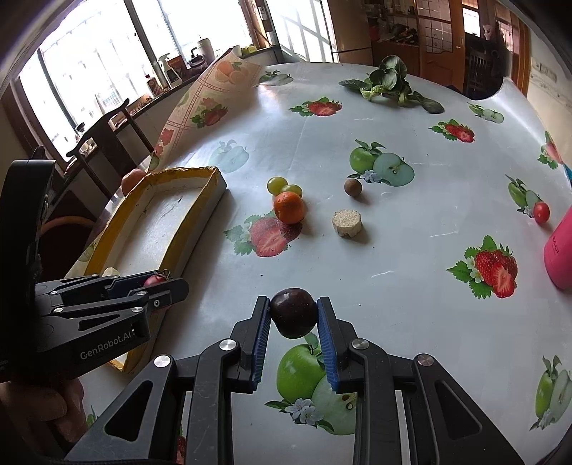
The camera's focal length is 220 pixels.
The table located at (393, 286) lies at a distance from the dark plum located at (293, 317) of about 11.5 cm.
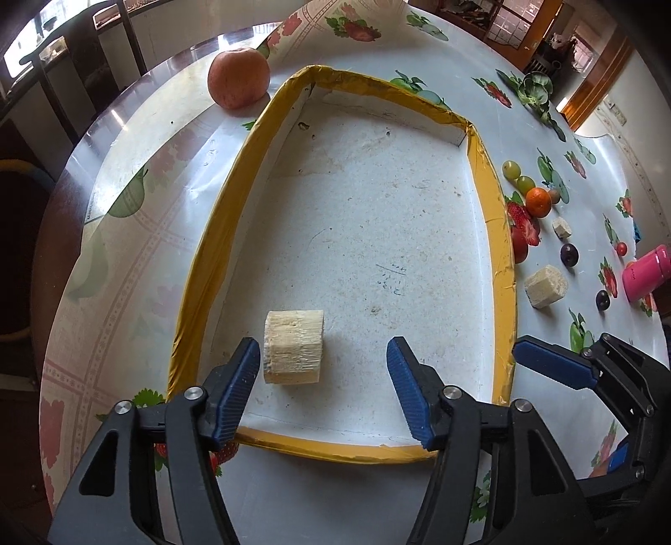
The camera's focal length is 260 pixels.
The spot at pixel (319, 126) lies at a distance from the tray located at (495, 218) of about 17.6 cm.
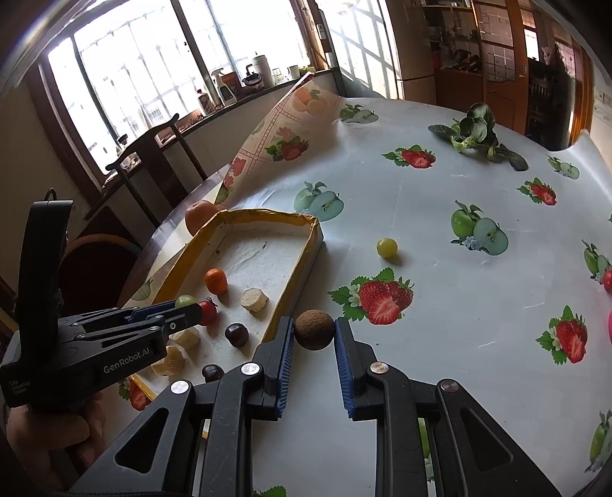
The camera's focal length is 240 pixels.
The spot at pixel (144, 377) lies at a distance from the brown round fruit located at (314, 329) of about 30.8 cm.
